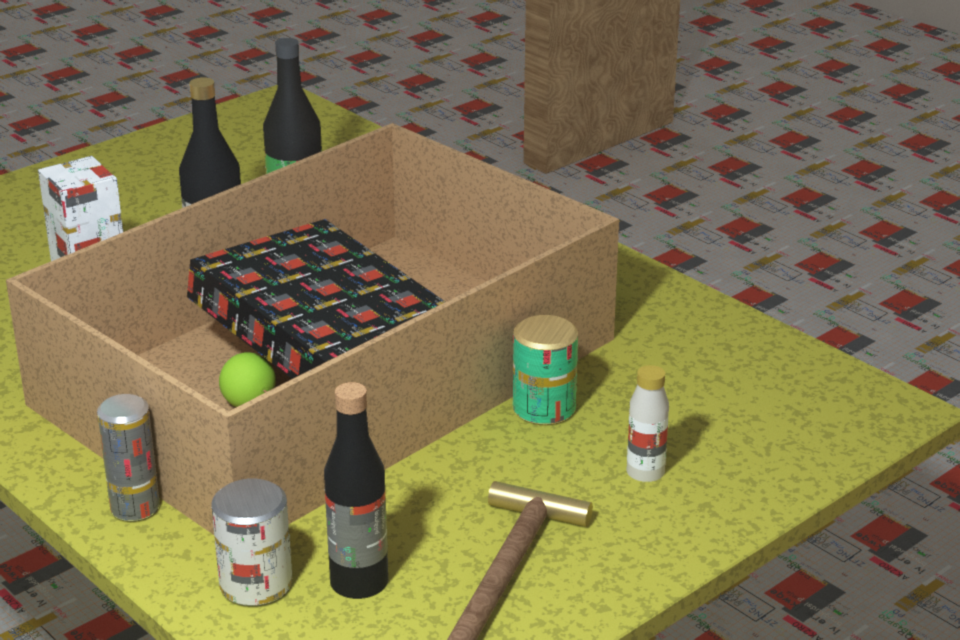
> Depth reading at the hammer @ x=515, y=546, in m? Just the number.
1.82
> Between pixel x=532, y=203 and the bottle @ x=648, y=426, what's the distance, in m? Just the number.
0.42
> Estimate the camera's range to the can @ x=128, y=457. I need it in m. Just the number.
1.84
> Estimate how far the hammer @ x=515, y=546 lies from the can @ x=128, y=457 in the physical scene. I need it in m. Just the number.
0.41
